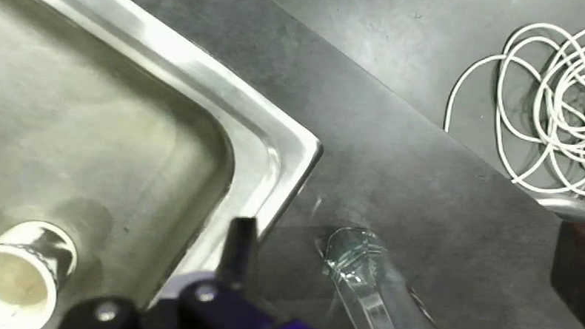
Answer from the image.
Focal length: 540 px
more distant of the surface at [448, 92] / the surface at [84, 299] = surface at [448, 92]
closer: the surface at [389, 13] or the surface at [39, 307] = surface at [39, 307]
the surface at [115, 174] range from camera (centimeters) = 52.3
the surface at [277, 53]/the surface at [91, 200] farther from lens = surface at [91, 200]
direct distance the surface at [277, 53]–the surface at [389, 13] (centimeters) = 94.2
